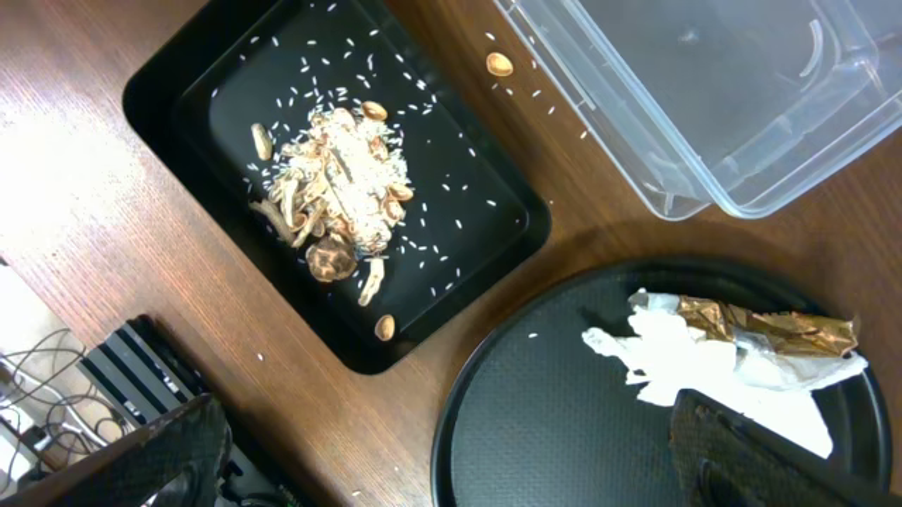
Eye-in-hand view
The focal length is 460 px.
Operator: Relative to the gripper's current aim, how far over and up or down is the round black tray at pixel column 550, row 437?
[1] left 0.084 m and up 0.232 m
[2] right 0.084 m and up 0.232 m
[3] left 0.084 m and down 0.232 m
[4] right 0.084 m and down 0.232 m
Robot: [4] right 0.084 m and down 0.232 m
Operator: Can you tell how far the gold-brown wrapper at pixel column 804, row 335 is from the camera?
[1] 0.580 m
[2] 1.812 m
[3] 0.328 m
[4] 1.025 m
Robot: [3] 0.328 m
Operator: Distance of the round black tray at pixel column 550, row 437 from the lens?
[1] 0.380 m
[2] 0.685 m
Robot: [1] 0.380 m
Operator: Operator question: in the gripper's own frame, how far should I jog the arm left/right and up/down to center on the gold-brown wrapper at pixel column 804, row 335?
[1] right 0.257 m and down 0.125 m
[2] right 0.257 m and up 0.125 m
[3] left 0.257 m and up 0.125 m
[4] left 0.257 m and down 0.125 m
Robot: [1] right 0.257 m and down 0.125 m
